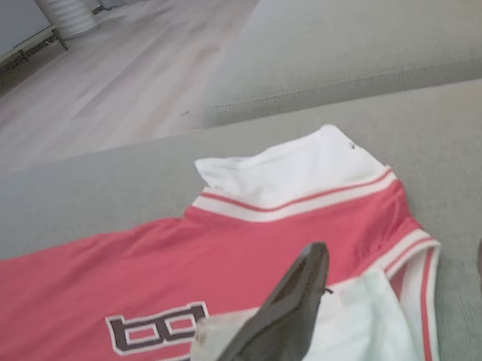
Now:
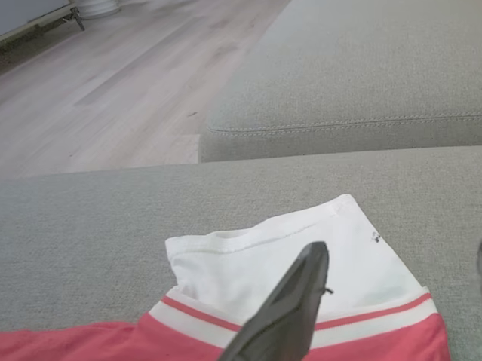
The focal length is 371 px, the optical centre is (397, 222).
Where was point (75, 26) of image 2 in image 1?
[58, 47]
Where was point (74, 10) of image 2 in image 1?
[55, 31]
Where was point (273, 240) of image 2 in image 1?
[275, 159]
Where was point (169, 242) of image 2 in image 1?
[198, 162]
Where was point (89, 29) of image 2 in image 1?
[72, 48]
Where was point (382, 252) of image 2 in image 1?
[357, 153]
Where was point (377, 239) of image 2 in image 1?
[353, 146]
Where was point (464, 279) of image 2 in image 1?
[420, 164]
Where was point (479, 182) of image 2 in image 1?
[434, 106]
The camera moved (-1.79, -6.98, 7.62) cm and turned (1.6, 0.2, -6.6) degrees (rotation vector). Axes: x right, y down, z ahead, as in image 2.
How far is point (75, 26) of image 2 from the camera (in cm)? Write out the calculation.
Same point in image 1: (58, 47)
Lens distortion: too large to triangulate
Depth by eye ~ 244.9 cm
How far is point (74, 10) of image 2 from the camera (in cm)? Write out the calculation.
Same point in image 1: (55, 31)
Lens distortion: too large to triangulate
Depth by eye ~ 229.2 cm
